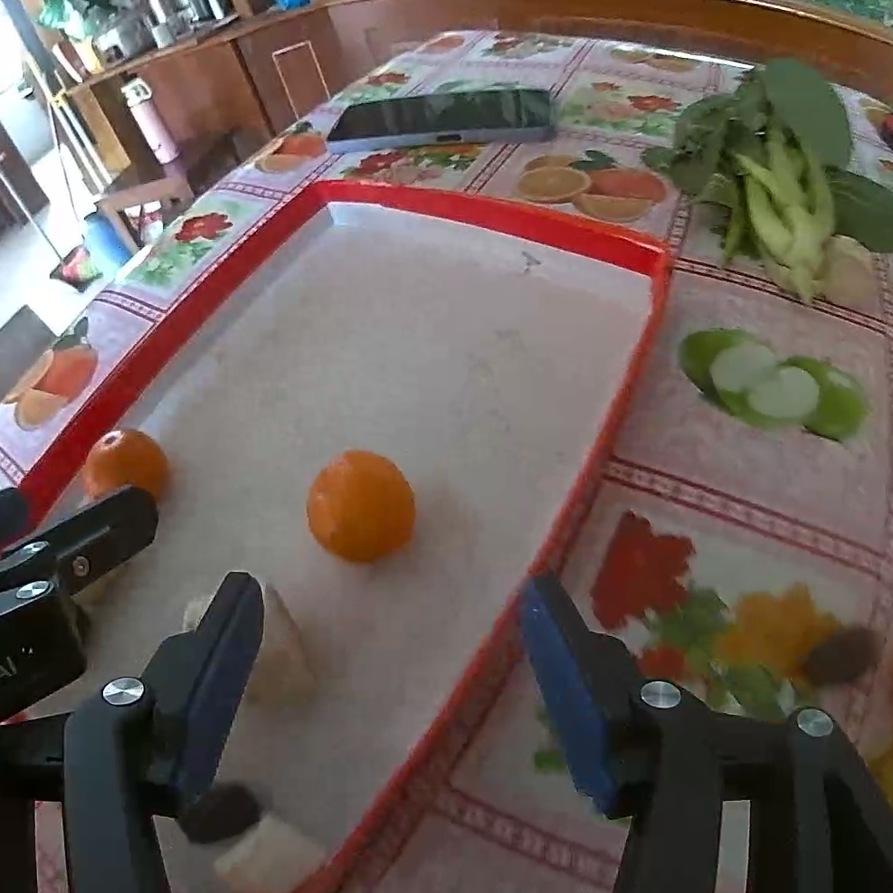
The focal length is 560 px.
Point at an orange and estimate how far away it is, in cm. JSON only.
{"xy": [362, 500], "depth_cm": 16.7}
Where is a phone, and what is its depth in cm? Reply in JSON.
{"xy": [468, 117], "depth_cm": 34.3}
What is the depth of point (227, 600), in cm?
10.3
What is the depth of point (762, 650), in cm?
13.4
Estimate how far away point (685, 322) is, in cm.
21.0
